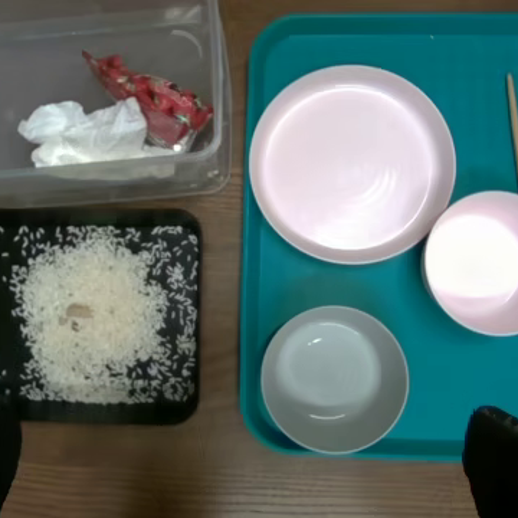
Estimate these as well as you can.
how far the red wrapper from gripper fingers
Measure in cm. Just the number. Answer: 35.9
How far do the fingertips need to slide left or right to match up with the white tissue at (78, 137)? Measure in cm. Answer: 14.8 left
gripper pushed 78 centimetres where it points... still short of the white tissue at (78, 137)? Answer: No.
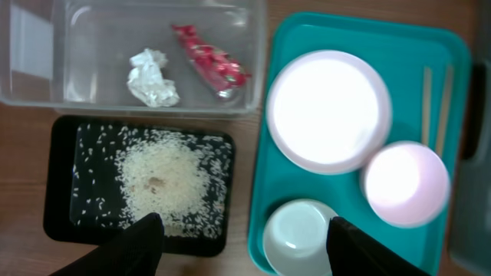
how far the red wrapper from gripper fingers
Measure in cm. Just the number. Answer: 28.6
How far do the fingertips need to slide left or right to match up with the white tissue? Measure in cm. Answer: 13.4 left
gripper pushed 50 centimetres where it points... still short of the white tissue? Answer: No.
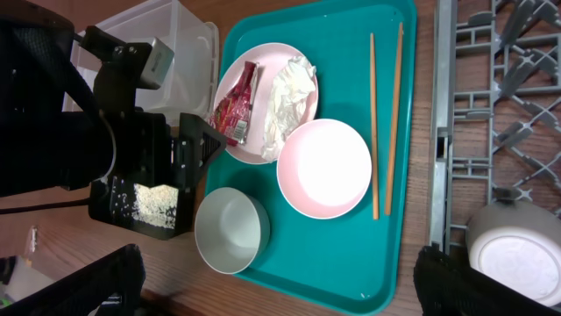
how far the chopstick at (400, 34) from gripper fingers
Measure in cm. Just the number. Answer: 35.4
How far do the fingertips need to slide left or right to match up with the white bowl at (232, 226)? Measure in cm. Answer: 7.4 left
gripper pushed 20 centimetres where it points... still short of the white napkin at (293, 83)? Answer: Yes.
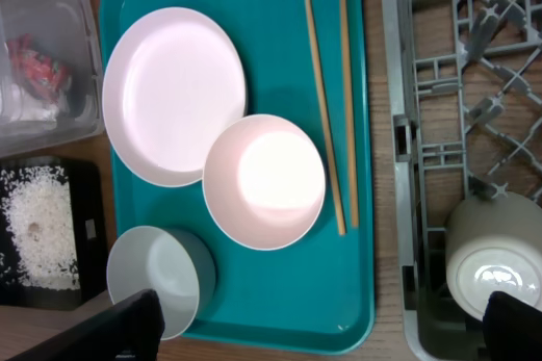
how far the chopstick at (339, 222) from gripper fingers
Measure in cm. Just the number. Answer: 22.5
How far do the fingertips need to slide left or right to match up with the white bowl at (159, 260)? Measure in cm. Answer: 19.1 left
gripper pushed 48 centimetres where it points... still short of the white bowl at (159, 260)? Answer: No.
